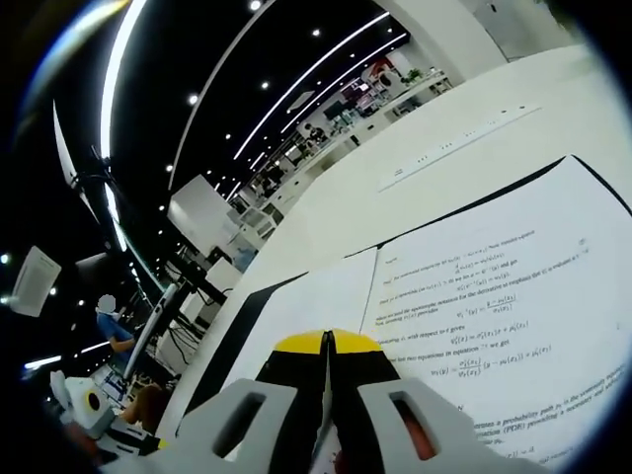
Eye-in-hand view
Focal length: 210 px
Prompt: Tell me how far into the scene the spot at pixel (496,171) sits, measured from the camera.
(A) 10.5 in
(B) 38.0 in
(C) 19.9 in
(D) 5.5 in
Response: D

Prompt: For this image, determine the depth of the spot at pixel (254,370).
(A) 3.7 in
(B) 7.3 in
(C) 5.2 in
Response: B

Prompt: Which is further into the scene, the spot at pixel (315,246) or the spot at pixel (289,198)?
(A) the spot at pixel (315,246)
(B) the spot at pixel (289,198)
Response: B

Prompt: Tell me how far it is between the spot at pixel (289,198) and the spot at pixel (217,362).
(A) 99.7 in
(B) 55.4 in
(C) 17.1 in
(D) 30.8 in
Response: A

